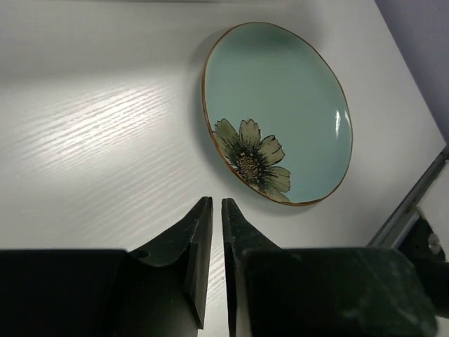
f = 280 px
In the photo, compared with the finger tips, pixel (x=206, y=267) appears lower.
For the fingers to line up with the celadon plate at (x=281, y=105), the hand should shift 6.7 cm to the right.
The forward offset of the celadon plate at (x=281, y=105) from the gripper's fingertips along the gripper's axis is 16.5 cm.
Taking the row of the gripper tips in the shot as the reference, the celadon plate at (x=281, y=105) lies above it.
